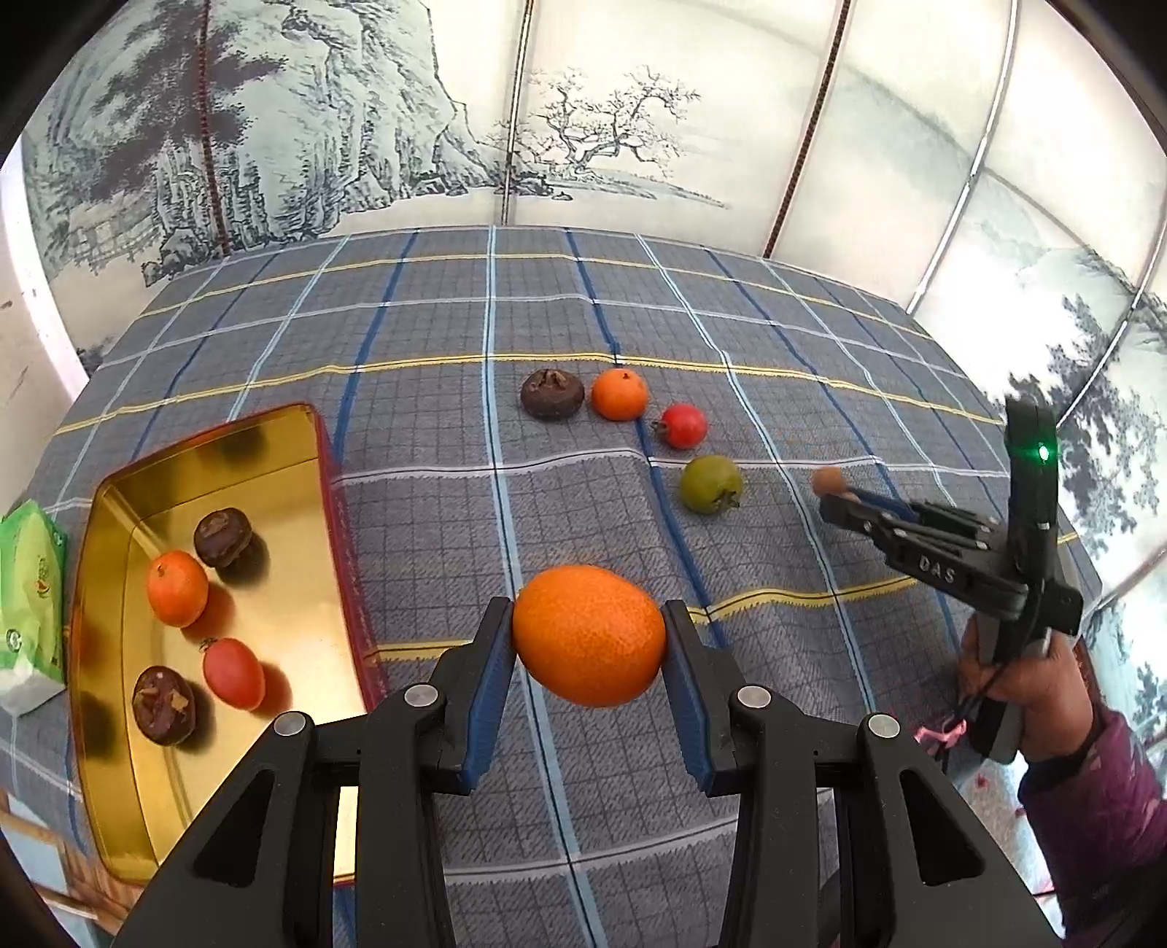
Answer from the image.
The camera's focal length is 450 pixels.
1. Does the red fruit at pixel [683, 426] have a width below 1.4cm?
Nope.
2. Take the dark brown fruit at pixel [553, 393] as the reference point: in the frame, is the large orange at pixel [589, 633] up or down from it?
Down.
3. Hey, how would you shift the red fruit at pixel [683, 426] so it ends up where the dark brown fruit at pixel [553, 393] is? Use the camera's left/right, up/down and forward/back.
8.5cm to the left, 2.2cm up, 0.2cm forward.
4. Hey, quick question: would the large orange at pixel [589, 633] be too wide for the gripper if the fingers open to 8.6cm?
Nope.
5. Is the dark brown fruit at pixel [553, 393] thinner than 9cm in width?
Yep.
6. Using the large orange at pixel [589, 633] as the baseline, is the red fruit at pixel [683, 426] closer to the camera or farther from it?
Farther.
